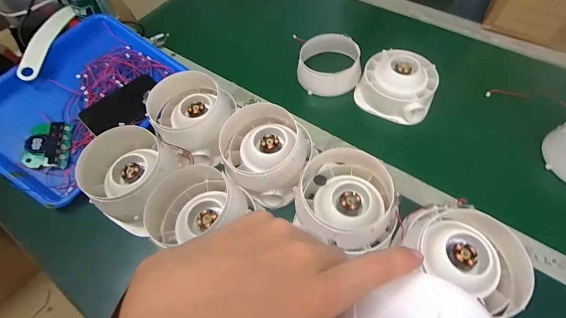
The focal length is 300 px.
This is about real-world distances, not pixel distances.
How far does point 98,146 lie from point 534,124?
721 mm

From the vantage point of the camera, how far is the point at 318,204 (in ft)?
1.339

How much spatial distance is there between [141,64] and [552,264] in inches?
29.49

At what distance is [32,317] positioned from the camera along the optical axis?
105.8 cm

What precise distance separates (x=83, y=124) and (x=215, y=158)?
0.246 m

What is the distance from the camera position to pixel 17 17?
603 millimetres

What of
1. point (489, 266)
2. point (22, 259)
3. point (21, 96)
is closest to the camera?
point (489, 266)

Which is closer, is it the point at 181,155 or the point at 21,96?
the point at 181,155

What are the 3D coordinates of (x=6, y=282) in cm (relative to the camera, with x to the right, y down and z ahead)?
(-95.3, 42.5, 104.3)

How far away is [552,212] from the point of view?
54.1cm

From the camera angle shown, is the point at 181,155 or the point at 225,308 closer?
the point at 225,308

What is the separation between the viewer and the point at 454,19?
67.8 centimetres

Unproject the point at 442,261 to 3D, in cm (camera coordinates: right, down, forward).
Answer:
(18.9, 12.1, 35.7)

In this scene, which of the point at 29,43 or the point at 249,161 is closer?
the point at 249,161

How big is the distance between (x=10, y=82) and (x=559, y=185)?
95.6cm

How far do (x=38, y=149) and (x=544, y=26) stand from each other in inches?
37.12

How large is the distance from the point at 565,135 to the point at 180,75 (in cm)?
62.0

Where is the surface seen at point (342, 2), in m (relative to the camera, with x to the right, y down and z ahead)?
(0.183, -0.482, 0.930)

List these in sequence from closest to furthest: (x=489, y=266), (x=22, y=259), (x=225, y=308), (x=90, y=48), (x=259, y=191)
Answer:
(x=225, y=308) < (x=489, y=266) < (x=259, y=191) < (x=90, y=48) < (x=22, y=259)

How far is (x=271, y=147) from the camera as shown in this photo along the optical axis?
0.448m

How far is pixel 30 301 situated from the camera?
3.478 feet

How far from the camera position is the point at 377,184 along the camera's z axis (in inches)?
17.15

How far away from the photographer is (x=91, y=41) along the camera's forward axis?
0.594m
